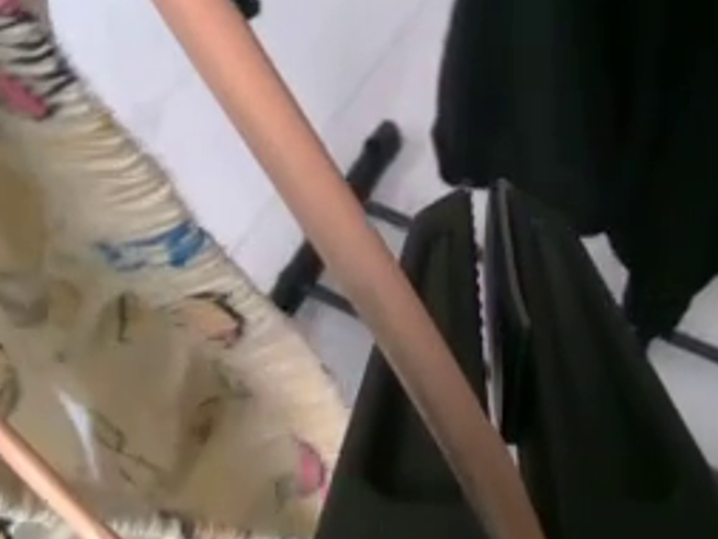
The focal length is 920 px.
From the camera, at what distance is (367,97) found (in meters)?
1.394

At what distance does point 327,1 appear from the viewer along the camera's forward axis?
148.7cm

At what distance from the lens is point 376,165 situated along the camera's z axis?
1.308 m

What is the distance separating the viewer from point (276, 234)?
4.282 ft

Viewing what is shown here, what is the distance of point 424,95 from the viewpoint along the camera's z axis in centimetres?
137.6
